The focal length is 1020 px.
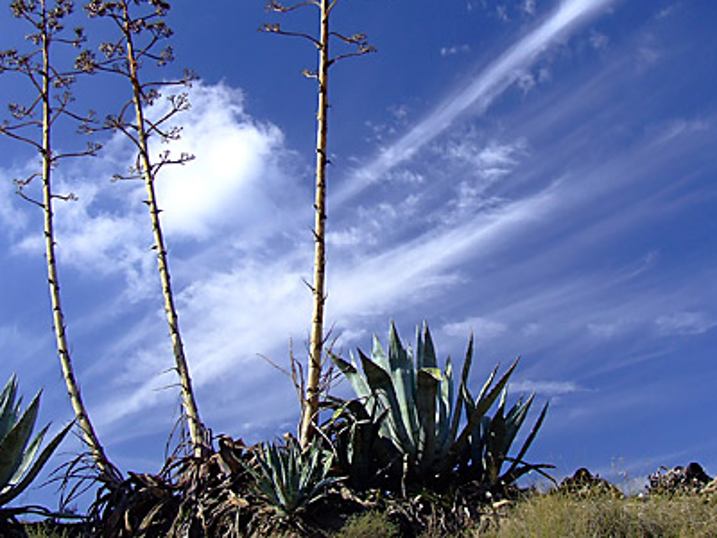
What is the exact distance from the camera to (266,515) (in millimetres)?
10673

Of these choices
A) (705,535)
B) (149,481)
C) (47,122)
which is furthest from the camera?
(47,122)

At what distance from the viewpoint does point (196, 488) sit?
1174cm

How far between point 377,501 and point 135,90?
8.04m

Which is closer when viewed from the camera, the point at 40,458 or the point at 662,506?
the point at 662,506

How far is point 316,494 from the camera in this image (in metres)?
10.5

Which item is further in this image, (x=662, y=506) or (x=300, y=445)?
(x=300, y=445)

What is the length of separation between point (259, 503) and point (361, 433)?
133 cm

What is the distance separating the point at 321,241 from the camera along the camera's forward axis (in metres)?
12.5

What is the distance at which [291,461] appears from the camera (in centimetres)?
1045

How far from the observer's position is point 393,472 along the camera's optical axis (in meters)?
11.1

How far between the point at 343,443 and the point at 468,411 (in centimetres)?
142

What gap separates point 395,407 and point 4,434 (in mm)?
4312

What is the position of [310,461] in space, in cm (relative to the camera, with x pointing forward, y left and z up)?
(1061, 49, -201)

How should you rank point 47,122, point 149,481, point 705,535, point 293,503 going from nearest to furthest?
point 705,535, point 293,503, point 149,481, point 47,122

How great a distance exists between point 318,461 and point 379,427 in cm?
78

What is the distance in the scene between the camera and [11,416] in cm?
1150

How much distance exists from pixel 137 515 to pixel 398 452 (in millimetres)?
3268

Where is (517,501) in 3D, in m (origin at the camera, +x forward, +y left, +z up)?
(10.14, -1.57, -2.30)

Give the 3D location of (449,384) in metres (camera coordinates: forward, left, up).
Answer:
(11.15, -0.99, -1.27)

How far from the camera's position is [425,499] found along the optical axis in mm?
10366

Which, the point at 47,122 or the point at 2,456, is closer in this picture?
the point at 2,456

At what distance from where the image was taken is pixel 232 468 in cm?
1162
